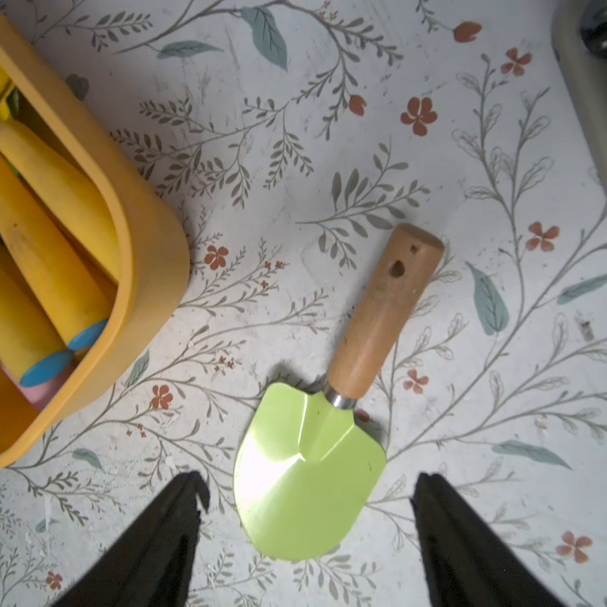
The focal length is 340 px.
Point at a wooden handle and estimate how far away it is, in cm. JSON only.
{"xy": [408, 262], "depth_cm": 14.1}
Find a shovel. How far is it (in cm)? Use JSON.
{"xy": [311, 462], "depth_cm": 19.1}
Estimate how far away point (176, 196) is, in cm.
20.6
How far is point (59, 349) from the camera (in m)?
0.170
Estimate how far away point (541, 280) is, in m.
0.163
